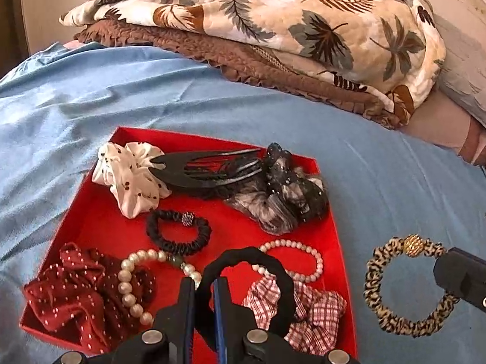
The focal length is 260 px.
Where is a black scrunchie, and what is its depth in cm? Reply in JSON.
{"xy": [181, 249], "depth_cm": 20.6}
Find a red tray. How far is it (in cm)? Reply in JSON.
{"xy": [94, 222], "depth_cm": 22.8}
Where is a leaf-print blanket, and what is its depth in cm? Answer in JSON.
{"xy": [348, 22], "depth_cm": 35.0}
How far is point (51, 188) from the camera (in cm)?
24.9
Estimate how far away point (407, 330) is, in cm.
10.2
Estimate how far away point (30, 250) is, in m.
0.20
